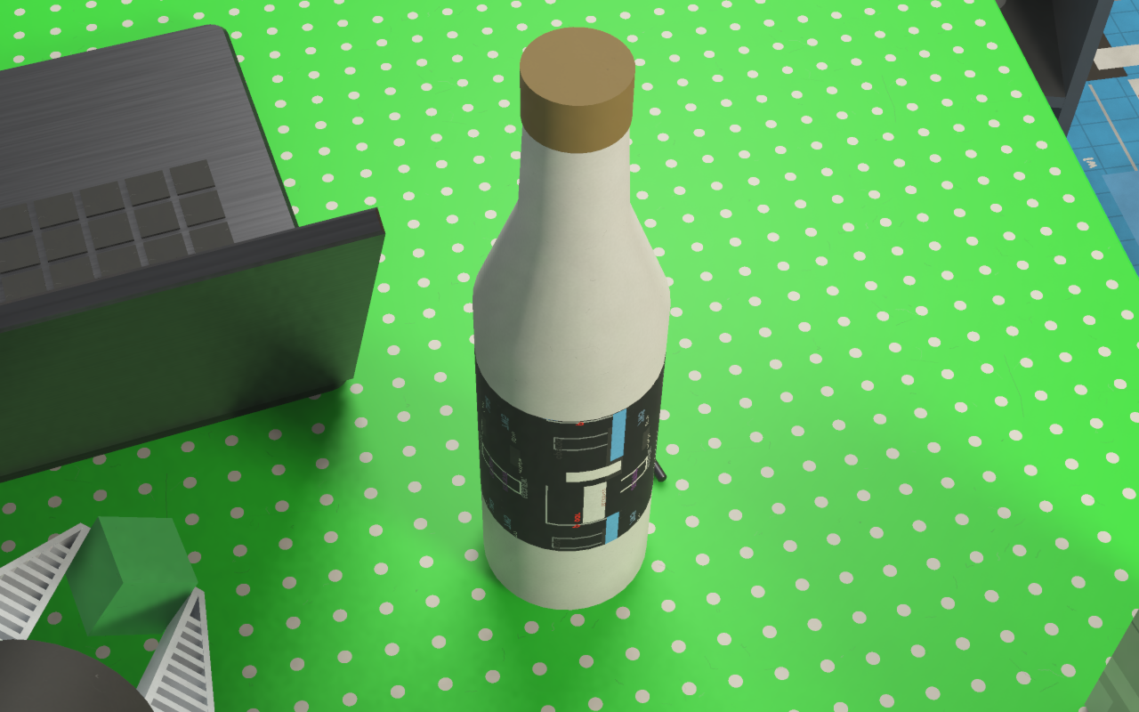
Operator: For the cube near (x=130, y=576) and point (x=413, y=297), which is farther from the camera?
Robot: Point (x=413, y=297)
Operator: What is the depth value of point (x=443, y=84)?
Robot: 0.763 meters
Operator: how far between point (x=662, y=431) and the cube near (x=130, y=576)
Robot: 0.233 meters
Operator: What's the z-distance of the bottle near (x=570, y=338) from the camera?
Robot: 0.482 meters
